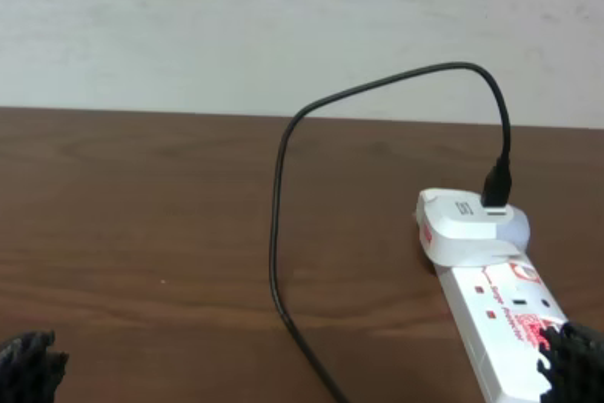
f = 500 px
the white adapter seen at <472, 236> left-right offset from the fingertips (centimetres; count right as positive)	12.2
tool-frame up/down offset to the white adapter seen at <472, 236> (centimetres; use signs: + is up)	-9.3
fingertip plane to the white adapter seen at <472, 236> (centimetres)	22.1
